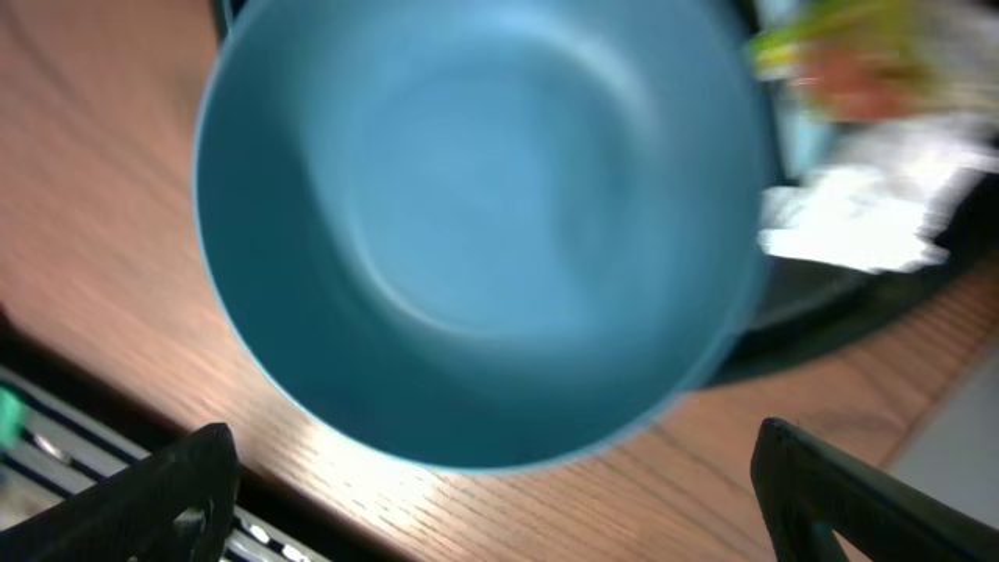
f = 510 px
Prompt: how far forward along the tool axis is the blue plate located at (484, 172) relative to the finger tips
[cm] Roughly is fine.
Response: Depth-wise, along the approach, the blue plate lies in front of the fingers by 15 cm.

Prompt: In the wrist view, how should the gripper be shifted to sit in line with the blue plate? [cm] Roughly is fine.
Response: The end effector points straight at the blue plate after shifting 1 cm left and 2 cm up.

